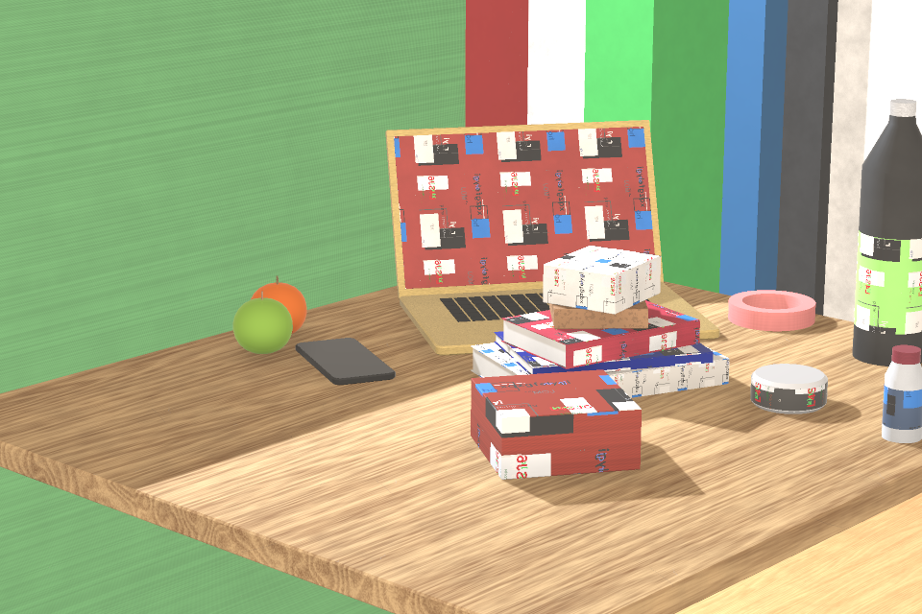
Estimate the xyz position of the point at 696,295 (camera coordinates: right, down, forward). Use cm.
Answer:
(31.3, -1.6, 293.7)

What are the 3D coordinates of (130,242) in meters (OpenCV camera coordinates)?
(-0.416, -0.081, 2.779)

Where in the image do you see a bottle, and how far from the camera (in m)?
(890, 242), 2.585 m

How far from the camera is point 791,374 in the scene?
97.36 inches

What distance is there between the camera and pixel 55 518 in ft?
9.09

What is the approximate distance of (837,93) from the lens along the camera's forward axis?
529.8 centimetres

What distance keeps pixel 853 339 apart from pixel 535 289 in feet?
1.50

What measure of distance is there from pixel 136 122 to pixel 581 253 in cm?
59.6

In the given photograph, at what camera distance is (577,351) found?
2.47 metres

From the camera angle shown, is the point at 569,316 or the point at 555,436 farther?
the point at 569,316

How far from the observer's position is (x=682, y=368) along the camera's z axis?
252.4 cm

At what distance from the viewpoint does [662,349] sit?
2.53 meters

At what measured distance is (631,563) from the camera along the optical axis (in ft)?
6.64

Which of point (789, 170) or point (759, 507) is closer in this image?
point (759, 507)

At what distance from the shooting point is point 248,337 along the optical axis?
8.650ft

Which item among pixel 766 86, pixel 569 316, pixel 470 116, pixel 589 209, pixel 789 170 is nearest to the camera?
pixel 569 316

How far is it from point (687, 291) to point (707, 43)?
2153 mm

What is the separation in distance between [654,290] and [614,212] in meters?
0.40
